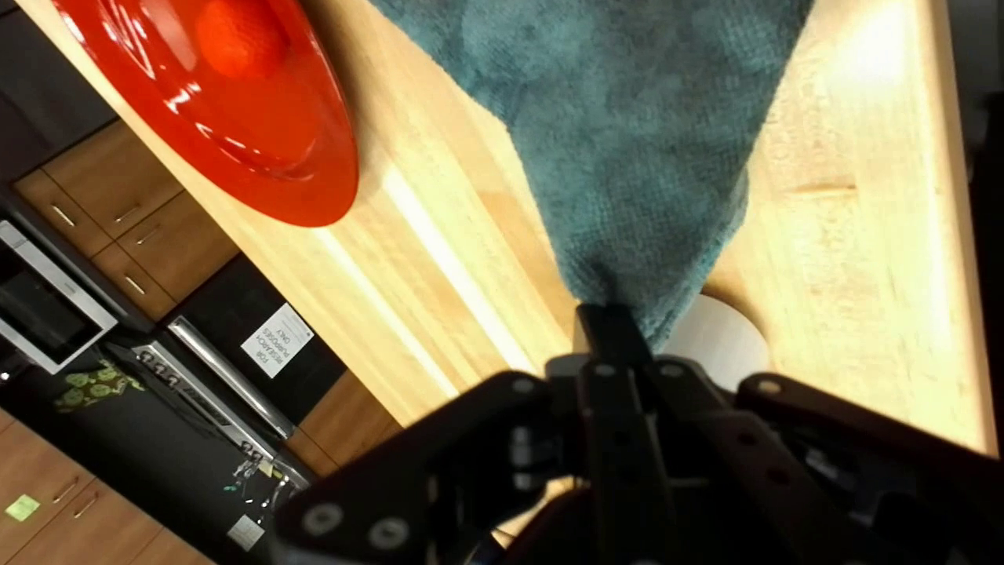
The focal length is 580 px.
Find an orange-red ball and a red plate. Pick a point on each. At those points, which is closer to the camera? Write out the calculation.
Orange-red ball: pixel (239, 38), depth ≈ 28.2 cm
Red plate: pixel (314, 180), depth ≈ 38.1 cm
Compare the depths: 28.2 < 38.1
Closer: orange-red ball
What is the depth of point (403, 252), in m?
0.425
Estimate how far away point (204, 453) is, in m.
2.821
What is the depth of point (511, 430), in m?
0.109
